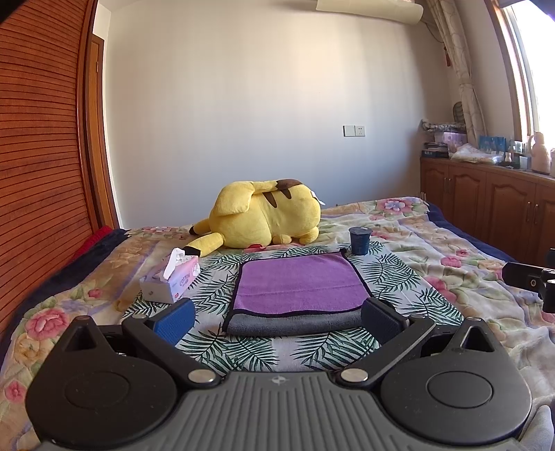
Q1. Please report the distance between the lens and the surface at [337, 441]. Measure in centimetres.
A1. 3.8 centimetres

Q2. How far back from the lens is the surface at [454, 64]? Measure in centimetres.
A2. 120.8 centimetres

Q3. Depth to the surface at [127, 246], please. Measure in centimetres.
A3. 80.3 centimetres

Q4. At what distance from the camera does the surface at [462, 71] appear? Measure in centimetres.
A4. 117.2 centimetres

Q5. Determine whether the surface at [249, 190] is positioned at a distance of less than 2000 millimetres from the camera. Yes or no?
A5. yes

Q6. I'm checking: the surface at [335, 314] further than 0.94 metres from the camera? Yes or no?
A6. no

